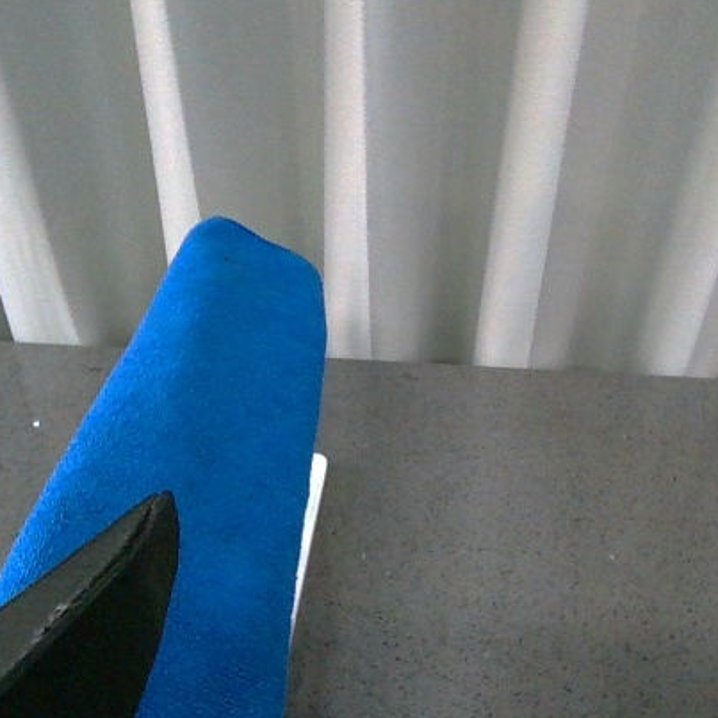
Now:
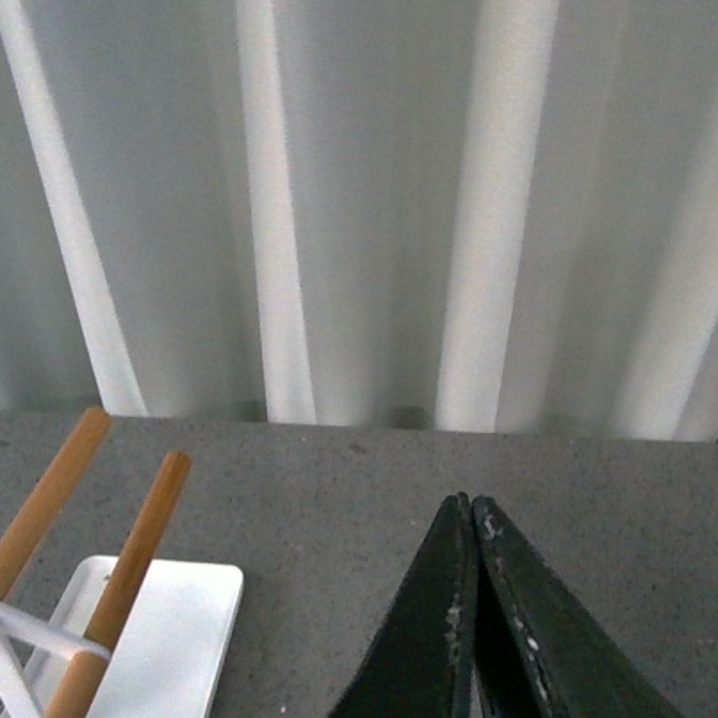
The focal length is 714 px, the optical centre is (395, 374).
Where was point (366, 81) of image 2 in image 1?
[430, 45]
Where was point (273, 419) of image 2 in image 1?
[332, 354]
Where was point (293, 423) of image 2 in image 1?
[350, 358]
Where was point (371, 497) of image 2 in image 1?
[424, 412]
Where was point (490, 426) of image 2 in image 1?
[525, 361]
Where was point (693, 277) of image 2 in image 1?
[703, 220]
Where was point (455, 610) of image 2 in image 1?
on the gripper
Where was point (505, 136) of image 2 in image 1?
[545, 92]
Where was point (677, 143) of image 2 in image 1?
[688, 103]
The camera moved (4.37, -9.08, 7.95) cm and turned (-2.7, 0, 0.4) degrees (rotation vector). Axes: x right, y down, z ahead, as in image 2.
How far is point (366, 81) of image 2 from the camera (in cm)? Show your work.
Same point in image 1: (430, 45)
Lens distortion: small
Corrected for the turn = (430, 45) rotated by (2.7, 0, -0.4) degrees = (428, 3)
Disparity in y = 3 − 81 = -78 px
Pixels from centre = 3 − 374 = -371 px
Depth = (focal length × move down − pixels from centre × move ahead) ÷ disparity = (714 × (-9.08) − (-371) × 7.95) ÷ (-78) = (-6483.12 − (-2949.45)) ÷ (-78) = -3533.67 ÷ (-78) = 45.3 cm
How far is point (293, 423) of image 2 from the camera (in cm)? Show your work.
Same point in image 1: (350, 358)
Lens distortion: small
Corrected for the turn = (350, 358) rotated by (2.7, 0, -0.4) degrees = (350, 325)
Disparity in y = 325 − 423 = -98 px
Pixels from centre = 325 − 374 = -49 px
Depth = (focal length × move down − pixels from centre × move ahead) ÷ disparity = (714 × (-9.08) − (-49) × 7.95) ÷ (-98) = (-6483.12 − (-389.55)) ÷ (-98) = -6093.57 ÷ (-98) = 62.2 cm
